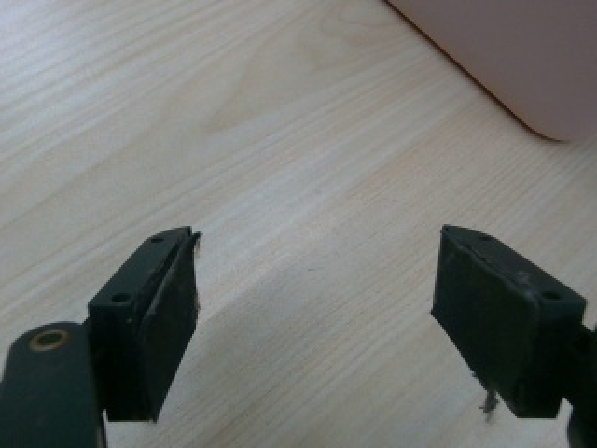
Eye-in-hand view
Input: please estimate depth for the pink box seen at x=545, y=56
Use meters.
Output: 0.158 meters
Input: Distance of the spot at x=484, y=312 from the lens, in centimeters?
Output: 8.2 centimeters
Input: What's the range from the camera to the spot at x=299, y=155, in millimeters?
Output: 159 millimeters
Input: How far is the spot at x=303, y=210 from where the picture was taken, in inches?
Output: 5.9 inches
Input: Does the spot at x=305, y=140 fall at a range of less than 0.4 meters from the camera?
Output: Yes
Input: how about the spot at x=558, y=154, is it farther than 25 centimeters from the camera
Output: No
